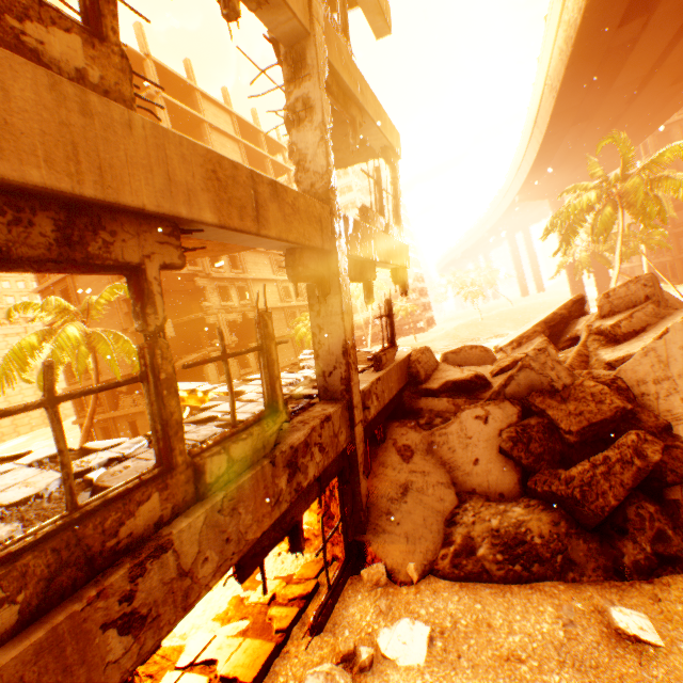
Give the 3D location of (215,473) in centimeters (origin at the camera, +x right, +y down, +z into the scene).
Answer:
(-112, 116, 301)

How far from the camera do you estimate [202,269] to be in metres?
28.6

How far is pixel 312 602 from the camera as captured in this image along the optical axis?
16.8 feet

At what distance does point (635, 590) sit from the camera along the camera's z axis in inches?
168

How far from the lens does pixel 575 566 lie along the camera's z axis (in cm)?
455

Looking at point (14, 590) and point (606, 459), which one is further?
point (606, 459)

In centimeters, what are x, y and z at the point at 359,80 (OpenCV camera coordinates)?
(34, -505, 661)

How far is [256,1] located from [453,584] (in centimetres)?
781

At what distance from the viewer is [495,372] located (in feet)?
28.5

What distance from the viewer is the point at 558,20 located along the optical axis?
57.8 ft

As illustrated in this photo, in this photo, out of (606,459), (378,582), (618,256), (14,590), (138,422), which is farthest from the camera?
(138,422)

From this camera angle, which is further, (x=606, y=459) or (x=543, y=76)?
(x=543, y=76)

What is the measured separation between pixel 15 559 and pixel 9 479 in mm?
2663

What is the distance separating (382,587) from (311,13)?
833cm

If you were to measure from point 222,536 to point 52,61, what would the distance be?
11.6 feet

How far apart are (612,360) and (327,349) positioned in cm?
716

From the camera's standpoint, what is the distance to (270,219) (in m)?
3.77

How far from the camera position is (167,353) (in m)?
2.65

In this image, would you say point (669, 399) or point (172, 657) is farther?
point (669, 399)

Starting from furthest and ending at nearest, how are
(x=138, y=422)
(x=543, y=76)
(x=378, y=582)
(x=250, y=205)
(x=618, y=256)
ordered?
(x=138, y=422), (x=618, y=256), (x=543, y=76), (x=378, y=582), (x=250, y=205)

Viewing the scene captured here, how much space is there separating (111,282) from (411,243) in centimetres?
5483

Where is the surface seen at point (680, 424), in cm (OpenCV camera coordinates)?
(507, 124, 511)

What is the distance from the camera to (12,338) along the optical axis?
5897 cm
